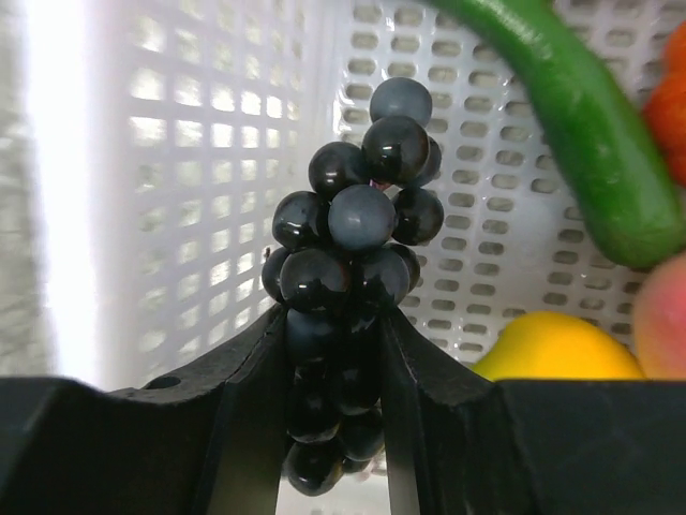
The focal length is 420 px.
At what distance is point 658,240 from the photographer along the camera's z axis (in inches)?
5.64

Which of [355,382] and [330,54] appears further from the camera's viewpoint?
[330,54]

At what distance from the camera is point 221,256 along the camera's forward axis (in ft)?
0.416

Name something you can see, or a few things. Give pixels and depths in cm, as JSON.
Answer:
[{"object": "green vegetable", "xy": [580, 128], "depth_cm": 13.9}]

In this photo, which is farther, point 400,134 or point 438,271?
point 438,271

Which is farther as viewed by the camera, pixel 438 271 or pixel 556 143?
pixel 438 271

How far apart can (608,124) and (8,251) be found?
0.272 metres

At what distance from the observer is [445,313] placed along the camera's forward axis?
192 mm

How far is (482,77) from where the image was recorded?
16.4 centimetres

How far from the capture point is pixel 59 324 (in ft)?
0.306

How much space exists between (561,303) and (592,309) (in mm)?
14

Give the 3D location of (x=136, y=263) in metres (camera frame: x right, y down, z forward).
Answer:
(-0.050, 0.002, 0.097)

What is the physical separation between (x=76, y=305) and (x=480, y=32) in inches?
5.82

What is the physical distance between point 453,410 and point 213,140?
9.9 centimetres

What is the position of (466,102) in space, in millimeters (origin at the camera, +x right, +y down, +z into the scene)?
(46, -61, 167)

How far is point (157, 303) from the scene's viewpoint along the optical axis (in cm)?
10.5

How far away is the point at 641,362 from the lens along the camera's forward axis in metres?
0.151

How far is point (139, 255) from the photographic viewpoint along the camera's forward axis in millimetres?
97
